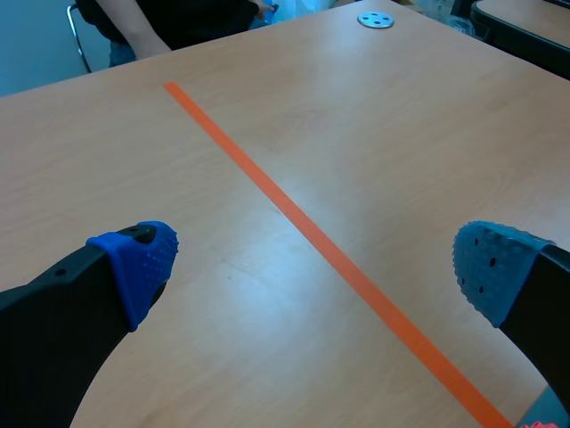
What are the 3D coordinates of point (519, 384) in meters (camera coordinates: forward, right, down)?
(0.285, 0.191, 0.135)

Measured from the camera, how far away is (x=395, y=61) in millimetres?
577

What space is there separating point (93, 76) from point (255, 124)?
0.263 meters

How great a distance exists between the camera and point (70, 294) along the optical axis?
72 mm

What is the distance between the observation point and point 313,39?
60.6cm

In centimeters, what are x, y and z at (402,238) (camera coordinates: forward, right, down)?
(36.6, 11.9, 1.9)

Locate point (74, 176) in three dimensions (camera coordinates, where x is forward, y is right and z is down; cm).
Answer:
(39.5, -24.3, -5.1)

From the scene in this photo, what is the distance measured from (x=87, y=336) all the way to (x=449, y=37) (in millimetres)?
751

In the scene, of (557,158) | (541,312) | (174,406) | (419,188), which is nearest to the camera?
(541,312)

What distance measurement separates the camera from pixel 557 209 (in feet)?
1.317

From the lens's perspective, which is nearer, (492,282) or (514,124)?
(492,282)

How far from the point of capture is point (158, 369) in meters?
0.278

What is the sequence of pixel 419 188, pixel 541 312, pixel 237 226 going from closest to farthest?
pixel 541 312 → pixel 237 226 → pixel 419 188

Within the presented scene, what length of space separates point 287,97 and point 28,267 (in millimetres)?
372

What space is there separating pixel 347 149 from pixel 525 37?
1.483 ft

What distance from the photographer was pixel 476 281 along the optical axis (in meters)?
0.101

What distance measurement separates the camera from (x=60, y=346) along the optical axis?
2.78 inches

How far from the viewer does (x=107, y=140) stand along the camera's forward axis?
43.1 centimetres

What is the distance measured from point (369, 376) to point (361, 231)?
0.473ft

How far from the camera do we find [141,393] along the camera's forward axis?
0.267 metres

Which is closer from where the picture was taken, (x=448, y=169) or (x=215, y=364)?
(x=215, y=364)

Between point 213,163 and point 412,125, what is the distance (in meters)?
0.275

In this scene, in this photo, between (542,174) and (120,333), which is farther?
(542,174)
